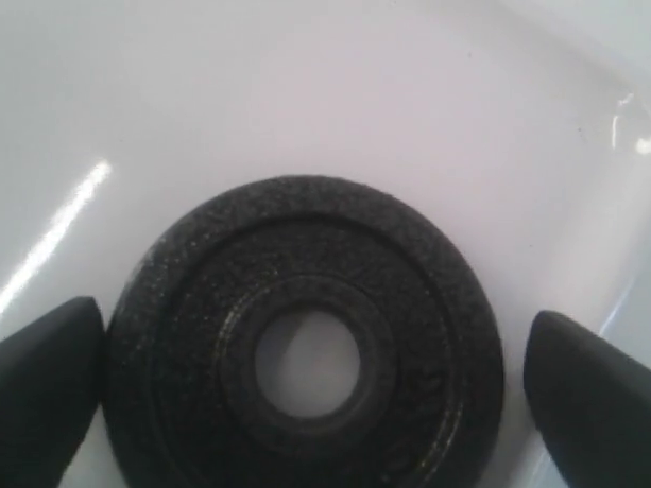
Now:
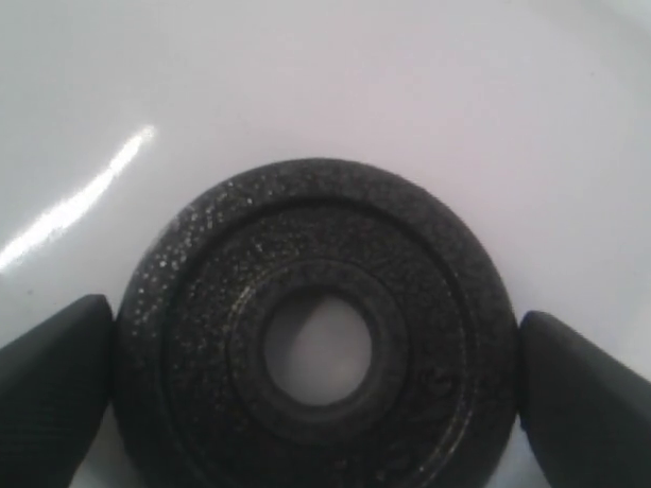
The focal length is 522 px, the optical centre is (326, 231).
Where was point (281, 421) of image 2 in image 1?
moved
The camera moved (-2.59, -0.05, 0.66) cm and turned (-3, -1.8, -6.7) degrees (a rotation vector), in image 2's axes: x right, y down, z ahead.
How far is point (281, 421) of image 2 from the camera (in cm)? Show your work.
Match in image 1: it moved, so can't triangulate
Depth ≈ 10.1 cm
